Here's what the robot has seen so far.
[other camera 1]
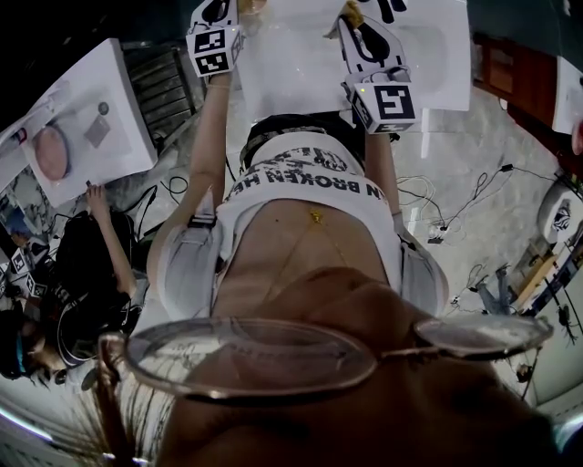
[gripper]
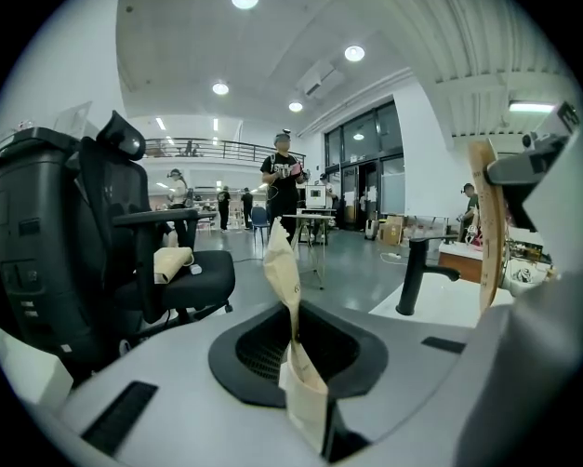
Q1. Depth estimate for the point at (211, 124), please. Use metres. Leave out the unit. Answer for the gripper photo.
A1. 4.23

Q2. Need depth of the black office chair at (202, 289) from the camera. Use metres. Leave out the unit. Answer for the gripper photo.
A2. 0.40

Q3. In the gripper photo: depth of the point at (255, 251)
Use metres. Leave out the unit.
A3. 2.37

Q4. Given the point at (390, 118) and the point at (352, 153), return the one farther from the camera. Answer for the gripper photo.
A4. point at (352, 153)

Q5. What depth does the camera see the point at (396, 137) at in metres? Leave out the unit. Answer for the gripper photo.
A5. 3.05

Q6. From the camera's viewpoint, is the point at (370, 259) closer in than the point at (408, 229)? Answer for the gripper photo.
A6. yes

